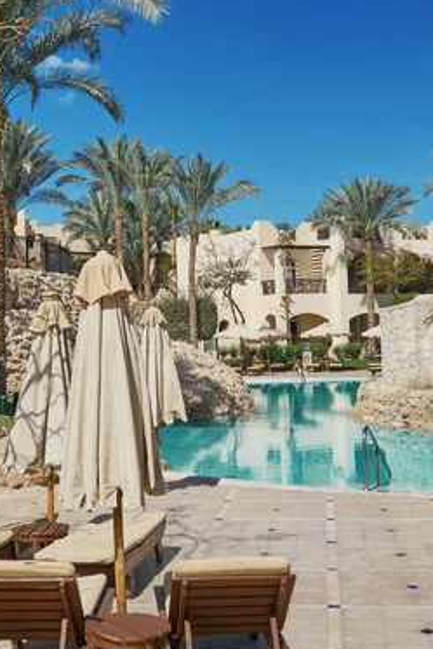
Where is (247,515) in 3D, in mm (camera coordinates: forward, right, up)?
(11053, 384, -2366)

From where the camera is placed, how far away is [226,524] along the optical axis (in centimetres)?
1054

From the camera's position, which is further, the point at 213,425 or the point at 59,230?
the point at 59,230

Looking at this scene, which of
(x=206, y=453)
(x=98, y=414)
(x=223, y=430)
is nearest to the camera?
(x=98, y=414)

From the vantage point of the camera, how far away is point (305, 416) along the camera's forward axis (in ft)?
91.6

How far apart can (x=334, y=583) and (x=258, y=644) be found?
5.43ft

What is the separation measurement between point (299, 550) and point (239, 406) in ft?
65.3

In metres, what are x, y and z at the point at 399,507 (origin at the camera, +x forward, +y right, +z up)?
(11.44, 2.33, -2.32)

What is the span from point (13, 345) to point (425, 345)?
1234cm

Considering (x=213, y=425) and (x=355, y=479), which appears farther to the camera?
(x=213, y=425)

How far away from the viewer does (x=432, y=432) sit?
25223 millimetres

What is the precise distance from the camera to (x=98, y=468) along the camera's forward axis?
6.03 metres

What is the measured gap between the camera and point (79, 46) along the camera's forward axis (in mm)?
19511

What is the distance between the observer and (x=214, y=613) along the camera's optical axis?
17.7ft

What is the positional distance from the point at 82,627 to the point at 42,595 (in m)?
0.39

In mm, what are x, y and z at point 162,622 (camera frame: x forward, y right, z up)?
(5522, -336, -1830)

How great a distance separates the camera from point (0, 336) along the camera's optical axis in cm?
1782

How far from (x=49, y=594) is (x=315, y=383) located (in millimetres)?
33031

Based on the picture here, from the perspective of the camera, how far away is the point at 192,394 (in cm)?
2793

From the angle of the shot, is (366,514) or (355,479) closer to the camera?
(366,514)

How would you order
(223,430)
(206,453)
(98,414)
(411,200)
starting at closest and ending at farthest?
(98,414)
(206,453)
(223,430)
(411,200)

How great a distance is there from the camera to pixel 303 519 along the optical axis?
1079cm

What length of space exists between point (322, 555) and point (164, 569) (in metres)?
1.61
